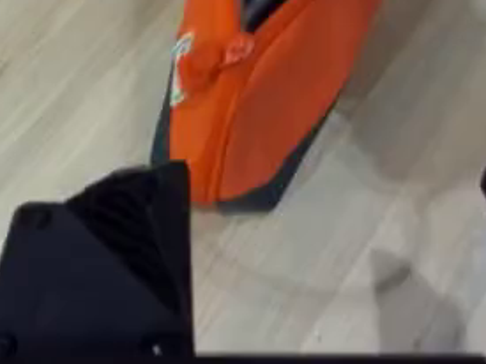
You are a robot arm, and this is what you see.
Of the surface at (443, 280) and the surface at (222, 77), the surface at (443, 280) is lower.
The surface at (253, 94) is 8.2 cm above the table.
